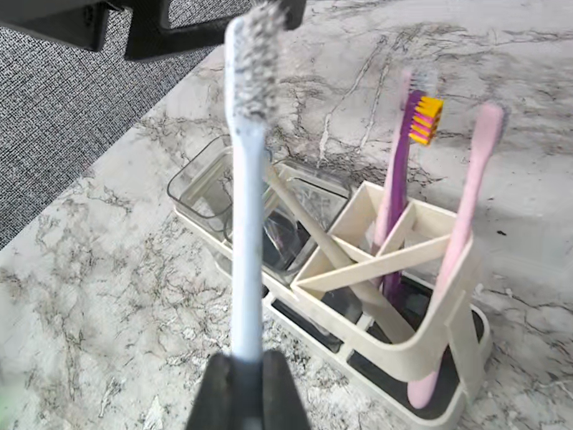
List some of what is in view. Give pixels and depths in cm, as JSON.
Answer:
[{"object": "toothbrush", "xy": [246, 192], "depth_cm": 9.7}, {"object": "purple brush", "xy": [398, 180], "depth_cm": 23.4}]

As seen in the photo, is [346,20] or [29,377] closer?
[29,377]

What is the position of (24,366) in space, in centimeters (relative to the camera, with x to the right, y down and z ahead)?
(-29.4, 15.4, 47.2)

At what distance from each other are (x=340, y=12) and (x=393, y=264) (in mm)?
570

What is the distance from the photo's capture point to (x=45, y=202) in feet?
2.358

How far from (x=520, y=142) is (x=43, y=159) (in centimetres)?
69.6

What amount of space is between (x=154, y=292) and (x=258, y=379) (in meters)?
0.399

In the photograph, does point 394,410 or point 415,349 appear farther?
point 394,410

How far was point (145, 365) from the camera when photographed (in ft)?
1.355

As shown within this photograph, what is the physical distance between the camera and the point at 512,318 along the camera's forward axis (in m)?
0.321

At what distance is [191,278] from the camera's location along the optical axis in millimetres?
458

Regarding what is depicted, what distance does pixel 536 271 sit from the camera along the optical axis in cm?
33.4

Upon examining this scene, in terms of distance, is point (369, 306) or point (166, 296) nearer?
point (369, 306)

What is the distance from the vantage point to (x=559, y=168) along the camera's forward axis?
0.376 m

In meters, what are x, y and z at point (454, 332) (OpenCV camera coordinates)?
(0.085, 0.054, 0.236)

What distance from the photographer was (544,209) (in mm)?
360

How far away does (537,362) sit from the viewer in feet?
0.993

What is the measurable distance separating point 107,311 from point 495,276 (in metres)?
0.387
